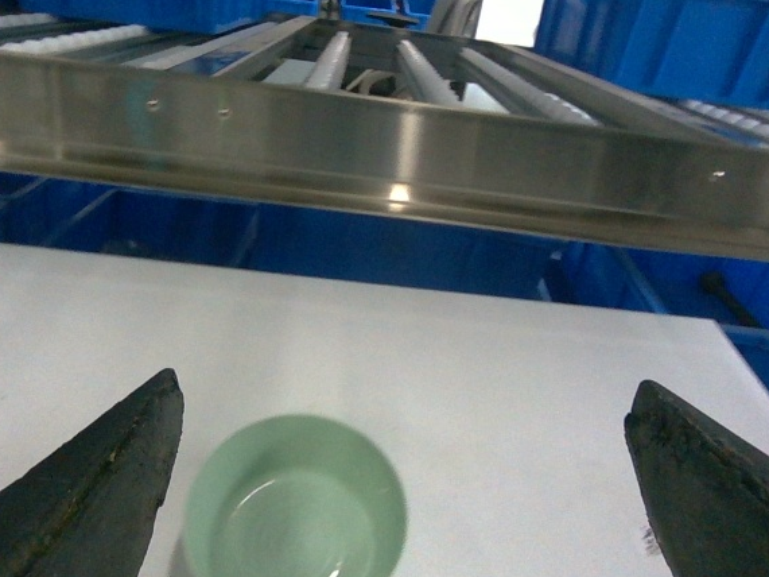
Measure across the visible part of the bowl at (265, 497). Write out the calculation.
Real size ≈ 12.2 cm
Endpoints: (189, 497), (404, 497)
Apparent size = 404 - 189 = 215 px
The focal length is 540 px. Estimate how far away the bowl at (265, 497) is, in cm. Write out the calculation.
Depth = focal length × real size / apparent size = 540 × 12.2 / 215 = 30.6 cm
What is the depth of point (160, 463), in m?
0.089
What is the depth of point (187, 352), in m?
0.433
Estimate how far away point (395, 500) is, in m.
0.318
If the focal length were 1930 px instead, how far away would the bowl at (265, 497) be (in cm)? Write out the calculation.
Depth = focal length × real size / apparent size = 1930 × 12.2 / 215 = 109.5 cm
